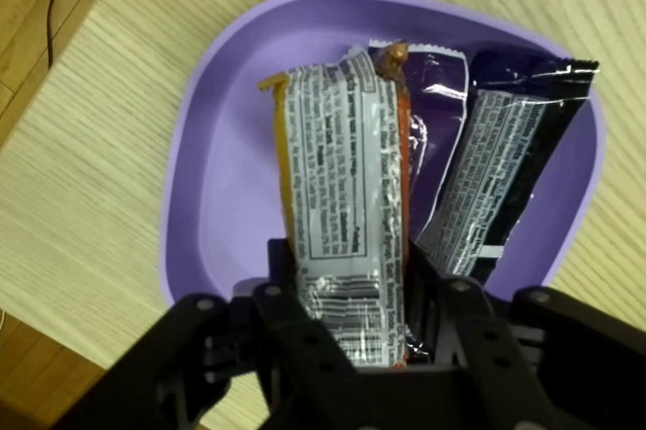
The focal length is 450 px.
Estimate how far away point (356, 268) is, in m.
0.15
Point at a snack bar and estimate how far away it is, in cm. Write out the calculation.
Position in the image: (343, 179)
Endpoints: (285, 224), (402, 203)
Span in the image = √((402 − 285)² + (224 − 203)²) = 119 px
Physical span ≈ 3.8 cm
Depth = focal length × physical span / span in the image = 450 × 3.8 / 119 = 14.4 cm
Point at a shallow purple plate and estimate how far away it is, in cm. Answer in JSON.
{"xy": [185, 186], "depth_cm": 20.5}
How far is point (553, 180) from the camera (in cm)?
21.2
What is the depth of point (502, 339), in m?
0.09
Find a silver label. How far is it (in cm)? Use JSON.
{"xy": [496, 167], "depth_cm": 19.0}
